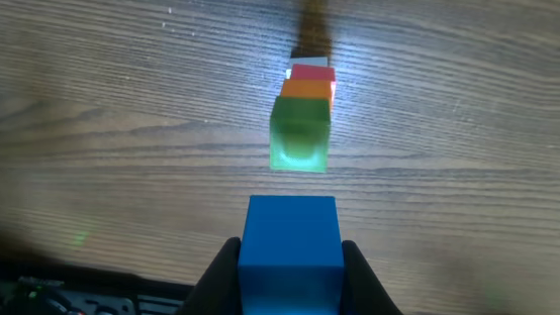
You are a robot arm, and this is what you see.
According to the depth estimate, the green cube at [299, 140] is 5.7 inches from the camera.
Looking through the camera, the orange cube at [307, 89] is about 6.5 inches away.
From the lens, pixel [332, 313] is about 2.5 inches away.
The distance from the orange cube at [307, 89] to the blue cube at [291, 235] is 3.9 inches.
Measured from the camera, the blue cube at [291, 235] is 3.3 inches away.
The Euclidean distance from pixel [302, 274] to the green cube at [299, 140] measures 2.9 inches.
